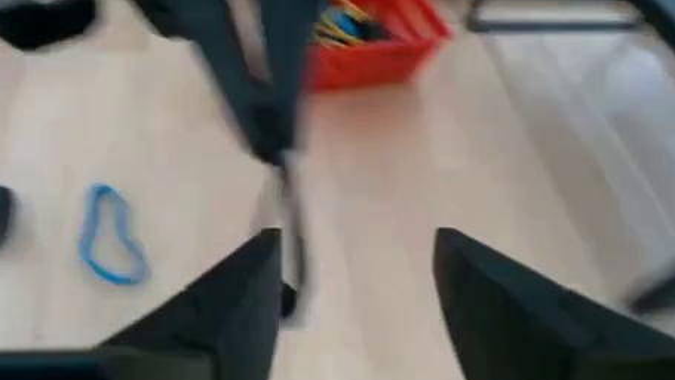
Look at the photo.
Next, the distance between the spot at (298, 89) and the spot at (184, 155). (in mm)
Best guess: 263 millimetres.
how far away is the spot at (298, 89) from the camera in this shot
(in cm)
I'd say 12.0 centimetres.
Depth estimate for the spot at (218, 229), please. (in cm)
The spot at (218, 229) sits about 33.2 centimetres away.
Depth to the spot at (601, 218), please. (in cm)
Roughly 39.7 centimetres from the viewpoint.
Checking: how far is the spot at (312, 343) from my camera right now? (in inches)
11.8 inches.
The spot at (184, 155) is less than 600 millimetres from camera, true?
Yes
